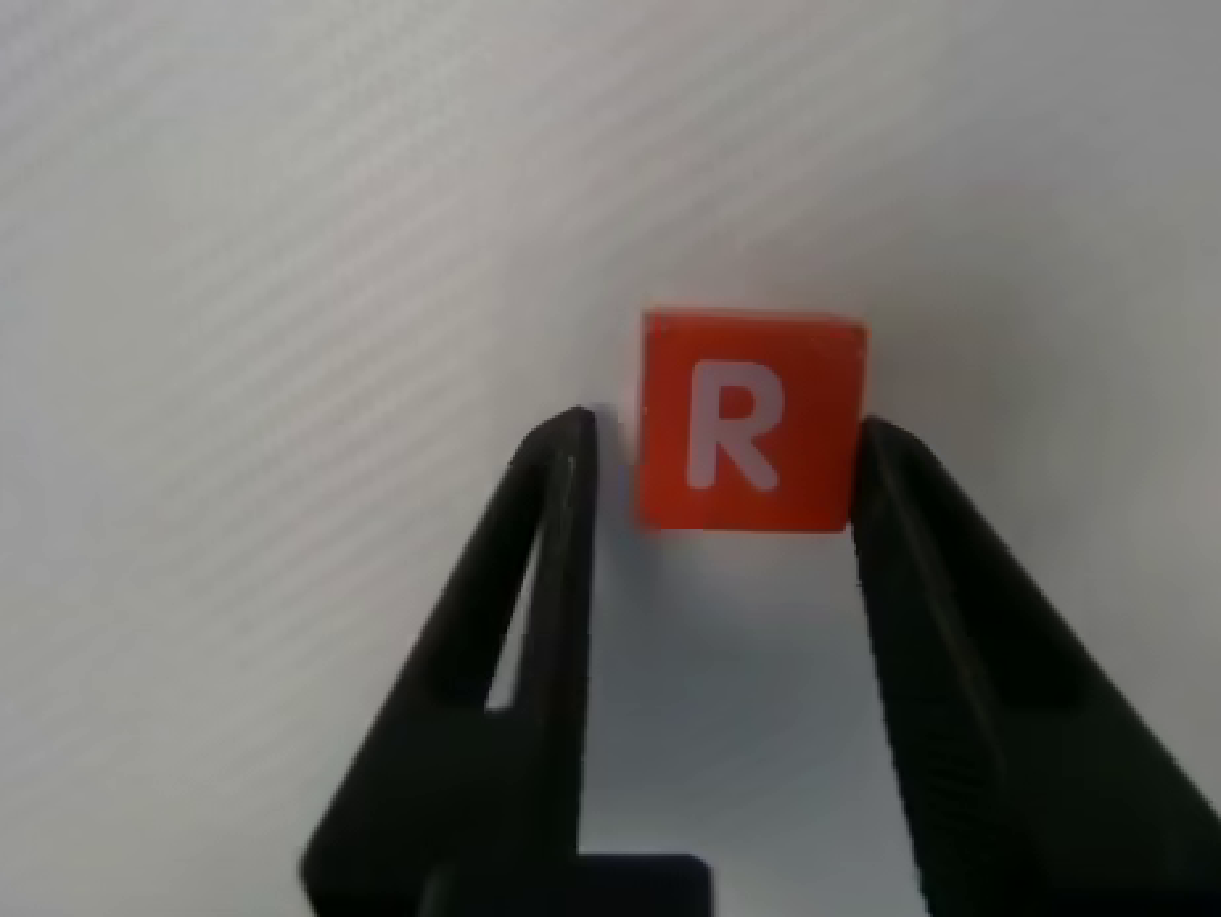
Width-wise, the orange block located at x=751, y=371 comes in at 29 millimetres.
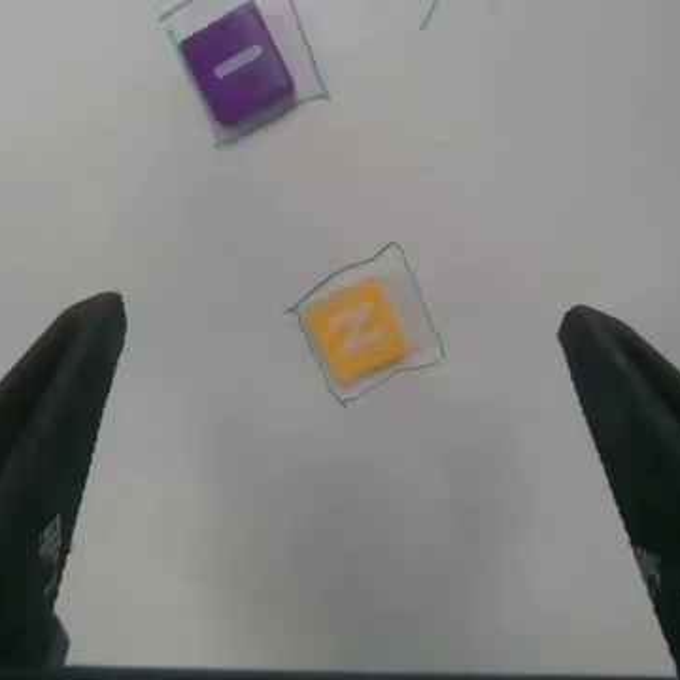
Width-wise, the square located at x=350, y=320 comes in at 33 millimetres.
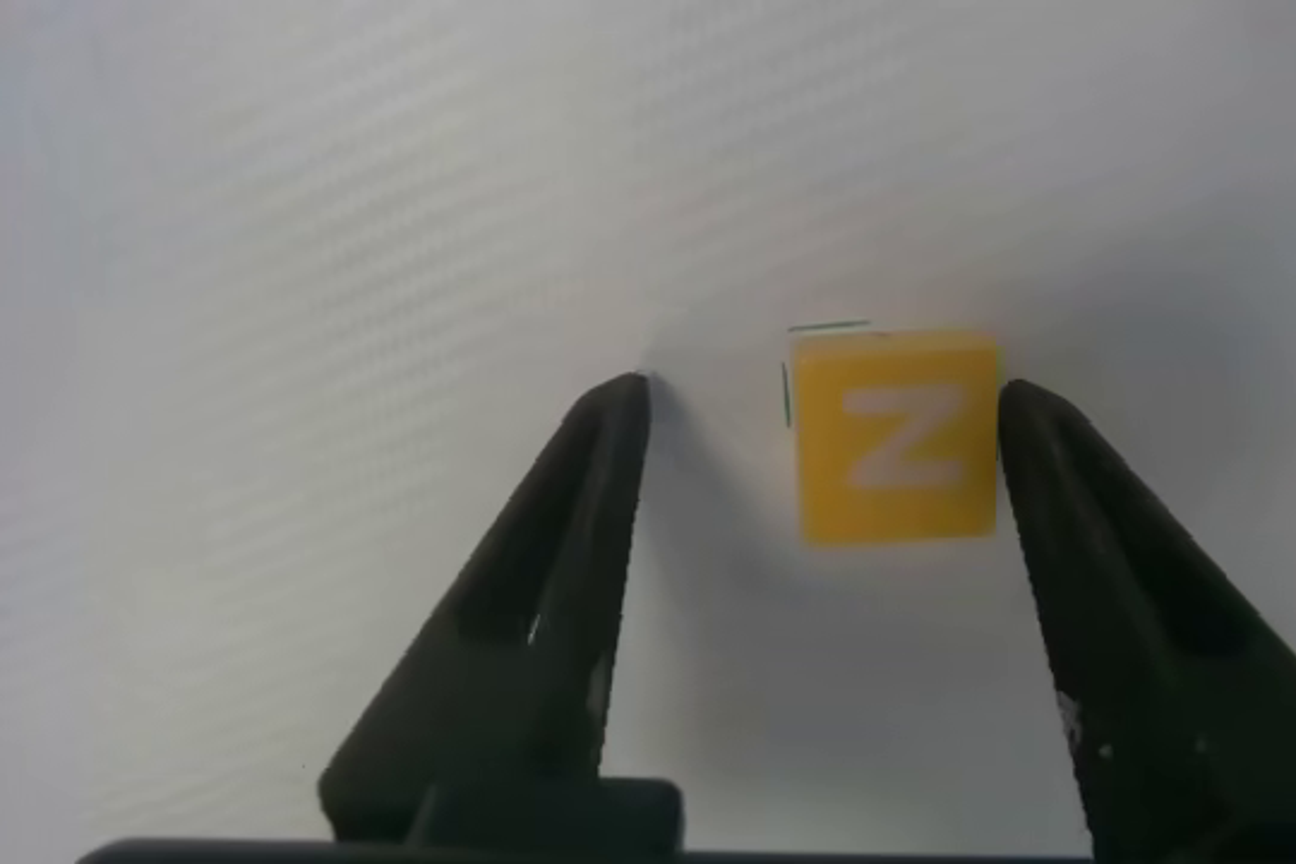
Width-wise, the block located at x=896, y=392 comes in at 29 millimetres.
